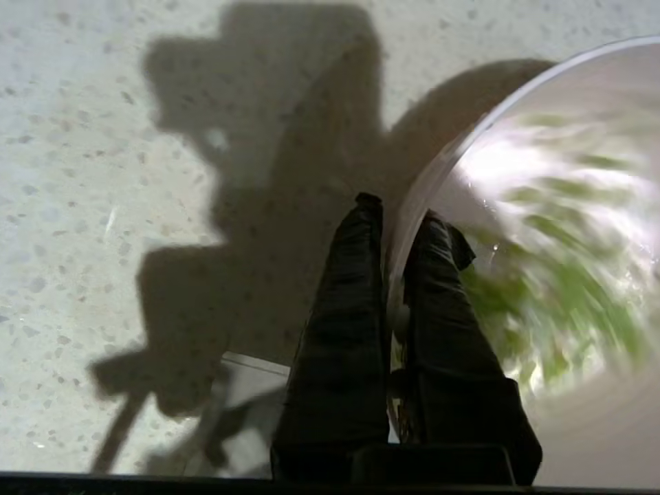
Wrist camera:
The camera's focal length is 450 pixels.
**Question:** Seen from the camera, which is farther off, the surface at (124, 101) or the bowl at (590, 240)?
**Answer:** bowl at (590, 240)

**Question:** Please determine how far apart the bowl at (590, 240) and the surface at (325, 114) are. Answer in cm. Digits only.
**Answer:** 10.9

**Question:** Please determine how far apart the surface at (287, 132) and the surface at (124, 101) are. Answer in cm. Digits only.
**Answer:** 5.0

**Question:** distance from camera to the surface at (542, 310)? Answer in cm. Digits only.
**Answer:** 16.7

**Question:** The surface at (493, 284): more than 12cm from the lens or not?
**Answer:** Yes.

